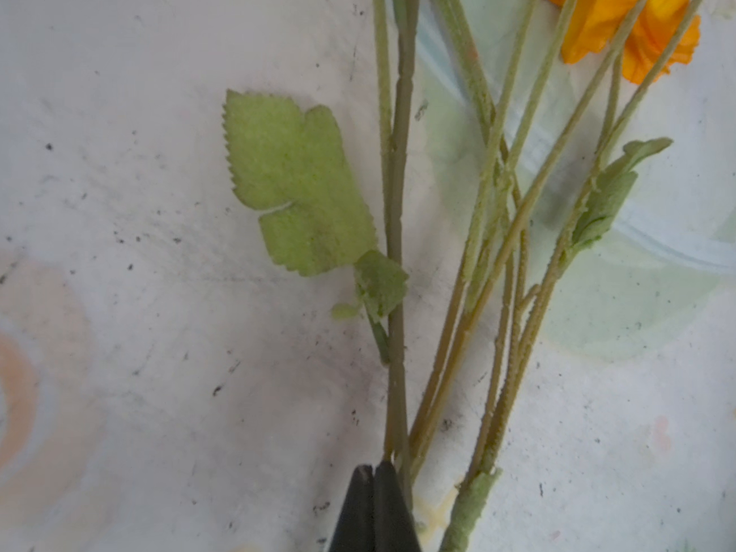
[request] How far does the surface at (x=401, y=119) lie from the point of view of this shot? (Unit: inches) Reply in plain English.
[reply] The surface at (x=401, y=119) sits about 5.1 in away.
[request] how far between the surface at (x=337, y=213) and the flowers at pixel (x=298, y=189)
(Unit: inches) Reply in plain English.
[reply] Straight line: 0.5 in.
[request] What's the camera's distance to the flowers at pixel (x=298, y=189)? (Unit: inches) Reply in plain English.
[reply] The camera is 4.5 in from the flowers at pixel (x=298, y=189).
[request] What's the depth to the surface at (x=5, y=513)? (Unit: inches) Reply in plain English.
[reply] The depth is 3.6 in.
[request] If you stretched a string from the surface at (x=487, y=533) straight to the surface at (x=437, y=353), how long would it be? (Unit: inches) Reply in plain English.
[reply] Estimated: 2.6 in.
[request] How far off is the surface at (x=44, y=390) from the surface at (x=467, y=394)? (Unit: inches) Reply in plain English.
[reply] Close to 4.8 in.
[request] Depth comparison between the surface at (x=487, y=533) and the surface at (x=337, y=213): which is farther? Reply in plain English.
[reply] I think the surface at (x=487, y=533).
